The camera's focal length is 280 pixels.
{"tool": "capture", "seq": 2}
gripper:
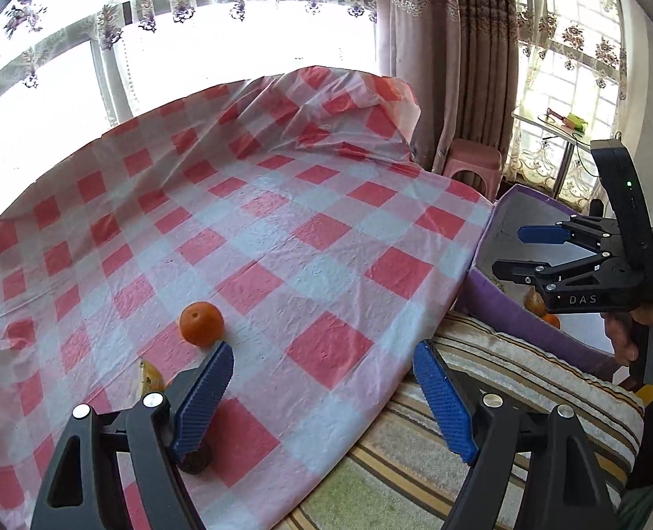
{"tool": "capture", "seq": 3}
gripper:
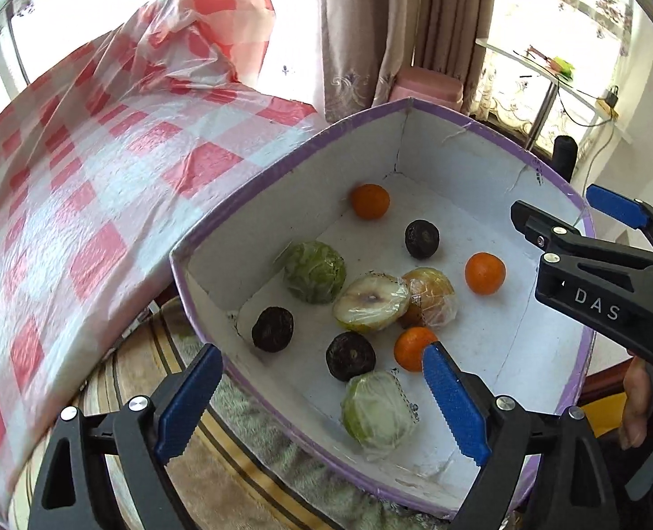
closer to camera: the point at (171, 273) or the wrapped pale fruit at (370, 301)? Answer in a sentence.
The nearer to the camera, of the point at (171, 273) and the wrapped pale fruit at (370, 301), is the point at (171, 273).
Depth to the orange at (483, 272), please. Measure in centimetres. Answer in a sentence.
Along the camera's viewing axis, the orange at (483, 272) is 23.8 cm out.
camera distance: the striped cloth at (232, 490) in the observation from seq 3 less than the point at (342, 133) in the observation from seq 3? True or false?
True
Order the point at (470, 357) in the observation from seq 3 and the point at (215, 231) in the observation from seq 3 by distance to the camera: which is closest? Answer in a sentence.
In the comparison between the point at (470, 357) in the observation from seq 3 and the point at (215, 231) in the observation from seq 3, the closer to the camera is the point at (215, 231) in the observation from seq 3.
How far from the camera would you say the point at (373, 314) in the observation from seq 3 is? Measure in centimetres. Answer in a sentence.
The point at (373, 314) in the observation from seq 3 lies at roughly 21.4 cm from the camera.
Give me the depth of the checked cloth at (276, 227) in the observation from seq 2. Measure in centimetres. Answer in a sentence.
The picture puts the checked cloth at (276, 227) in the observation from seq 2 at a depth of 35.1 cm.
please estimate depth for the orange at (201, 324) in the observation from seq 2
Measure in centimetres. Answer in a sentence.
The scene depth at the orange at (201, 324) in the observation from seq 2 is 21.5 cm.
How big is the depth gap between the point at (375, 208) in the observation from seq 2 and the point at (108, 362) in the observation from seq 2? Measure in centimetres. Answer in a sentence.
Relative to the point at (108, 362) in the observation from seq 2, the point at (375, 208) in the observation from seq 2 is further back by 15.3 cm.
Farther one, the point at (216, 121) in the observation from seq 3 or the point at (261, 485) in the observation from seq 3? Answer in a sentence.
For the point at (216, 121) in the observation from seq 3 versus the point at (261, 485) in the observation from seq 3, the deeper object is the point at (216, 121) in the observation from seq 3.
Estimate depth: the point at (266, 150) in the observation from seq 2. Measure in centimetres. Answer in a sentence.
By my estimate, the point at (266, 150) in the observation from seq 2 is 54.5 cm from the camera.
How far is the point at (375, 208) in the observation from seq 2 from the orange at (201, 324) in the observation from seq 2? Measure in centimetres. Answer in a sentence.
As the crow flies, the point at (375, 208) in the observation from seq 2 to the orange at (201, 324) in the observation from seq 2 is 26.3 cm.
